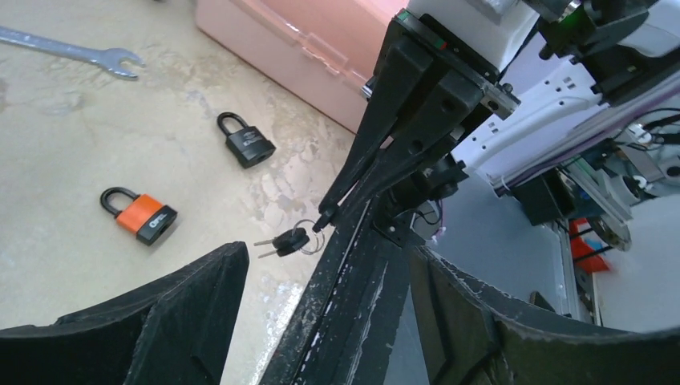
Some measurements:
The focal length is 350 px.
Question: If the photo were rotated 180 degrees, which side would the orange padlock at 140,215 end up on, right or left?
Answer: Right

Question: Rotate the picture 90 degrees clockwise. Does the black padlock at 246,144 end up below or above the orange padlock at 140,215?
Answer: Below

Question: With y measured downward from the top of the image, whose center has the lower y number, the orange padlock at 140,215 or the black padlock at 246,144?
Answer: The black padlock

